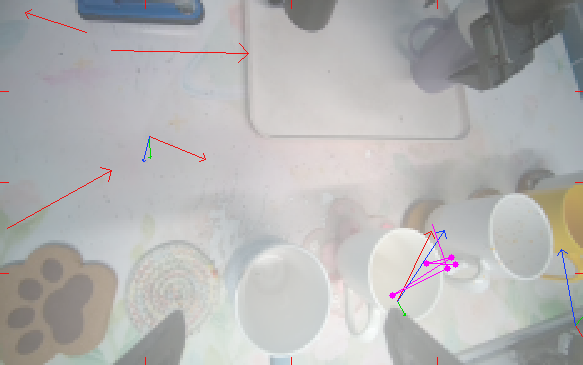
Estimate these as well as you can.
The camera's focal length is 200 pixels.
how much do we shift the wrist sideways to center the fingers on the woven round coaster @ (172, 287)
Left: 13.3 cm
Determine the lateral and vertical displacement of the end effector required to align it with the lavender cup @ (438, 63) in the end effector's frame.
Right: 23.9 cm, then up: 11.8 cm
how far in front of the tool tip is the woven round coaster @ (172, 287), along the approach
11.6 cm
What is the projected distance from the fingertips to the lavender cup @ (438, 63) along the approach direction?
30.0 cm
